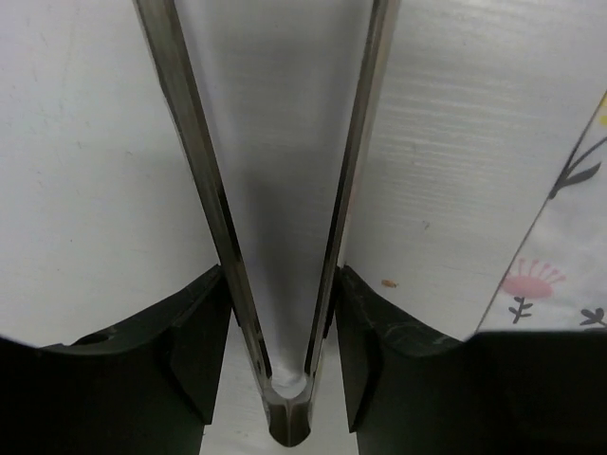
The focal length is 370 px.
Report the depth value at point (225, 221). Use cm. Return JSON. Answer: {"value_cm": 13.4}
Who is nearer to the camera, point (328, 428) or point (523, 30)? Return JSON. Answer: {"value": "point (523, 30)"}
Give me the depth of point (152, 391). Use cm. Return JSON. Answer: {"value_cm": 7.0}
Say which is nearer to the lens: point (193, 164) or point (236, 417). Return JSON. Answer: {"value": "point (193, 164)"}
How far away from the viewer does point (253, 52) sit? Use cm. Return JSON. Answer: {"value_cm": 11.1}
